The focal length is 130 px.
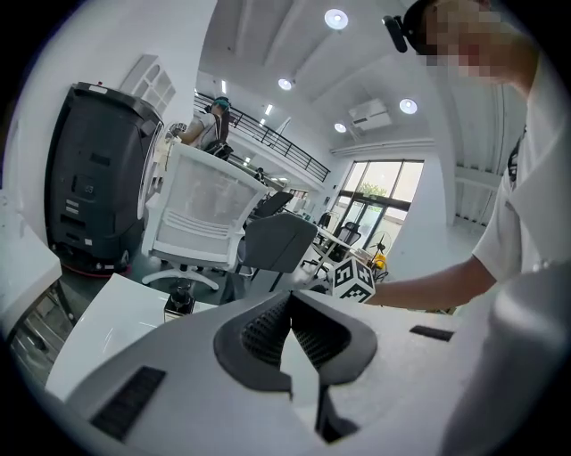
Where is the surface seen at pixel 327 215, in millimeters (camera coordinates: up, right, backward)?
(372, 1609, -5220)

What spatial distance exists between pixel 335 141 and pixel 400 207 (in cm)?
425.0

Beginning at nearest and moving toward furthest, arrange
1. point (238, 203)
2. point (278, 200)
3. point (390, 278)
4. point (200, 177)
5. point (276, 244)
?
point (200, 177) < point (238, 203) < point (276, 244) < point (278, 200) < point (390, 278)

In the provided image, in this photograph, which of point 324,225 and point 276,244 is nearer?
point 276,244

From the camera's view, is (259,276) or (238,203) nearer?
(238,203)

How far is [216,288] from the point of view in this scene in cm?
88.6

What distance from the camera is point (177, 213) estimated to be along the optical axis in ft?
1.679

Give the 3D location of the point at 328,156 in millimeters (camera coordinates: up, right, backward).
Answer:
(3296, 1994, -5948)

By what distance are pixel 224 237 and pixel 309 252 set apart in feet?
8.140

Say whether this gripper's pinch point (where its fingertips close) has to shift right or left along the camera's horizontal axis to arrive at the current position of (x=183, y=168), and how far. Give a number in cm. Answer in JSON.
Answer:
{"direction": "left", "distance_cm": 41.2}

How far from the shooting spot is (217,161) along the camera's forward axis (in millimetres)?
439

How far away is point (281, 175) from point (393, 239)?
5139 mm

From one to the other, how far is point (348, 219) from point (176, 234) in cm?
524.0

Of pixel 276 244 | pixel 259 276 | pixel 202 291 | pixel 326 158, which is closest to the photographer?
pixel 276 244

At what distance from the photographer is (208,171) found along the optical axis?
18.14 inches

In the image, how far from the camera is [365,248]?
4027mm

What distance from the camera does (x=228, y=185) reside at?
0.536m

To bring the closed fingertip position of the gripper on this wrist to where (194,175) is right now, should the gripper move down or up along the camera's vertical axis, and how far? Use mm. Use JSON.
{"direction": "up", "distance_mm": 249}

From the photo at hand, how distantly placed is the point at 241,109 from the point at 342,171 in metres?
4.966

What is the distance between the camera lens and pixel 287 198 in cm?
124.6

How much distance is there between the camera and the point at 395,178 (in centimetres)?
371.1

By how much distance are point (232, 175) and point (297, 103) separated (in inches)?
241.60

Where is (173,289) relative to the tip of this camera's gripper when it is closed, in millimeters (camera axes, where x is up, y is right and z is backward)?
(-90, -259, -118)

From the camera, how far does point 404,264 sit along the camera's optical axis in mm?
2696

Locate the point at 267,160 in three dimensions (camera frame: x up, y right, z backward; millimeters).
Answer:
(2606, -821, -5166)

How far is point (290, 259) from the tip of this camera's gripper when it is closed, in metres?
0.752

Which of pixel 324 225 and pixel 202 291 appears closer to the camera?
pixel 202 291
